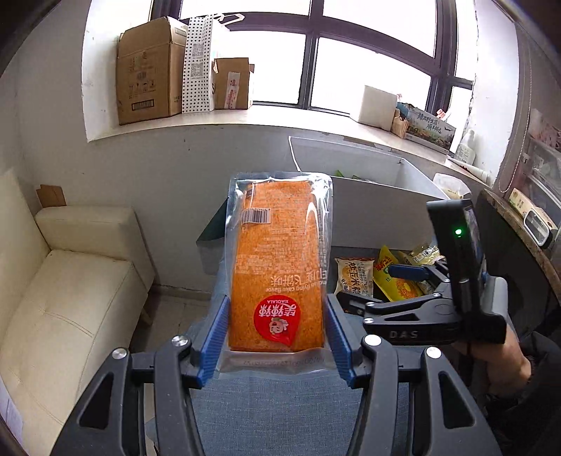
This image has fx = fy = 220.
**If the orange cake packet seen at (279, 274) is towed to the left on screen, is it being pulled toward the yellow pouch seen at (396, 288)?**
No

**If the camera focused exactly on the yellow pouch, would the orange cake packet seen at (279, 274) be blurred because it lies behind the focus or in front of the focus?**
In front of the focus

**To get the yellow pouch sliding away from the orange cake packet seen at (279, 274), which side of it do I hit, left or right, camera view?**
Left

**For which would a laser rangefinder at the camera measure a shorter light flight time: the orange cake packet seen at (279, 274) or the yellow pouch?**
The orange cake packet

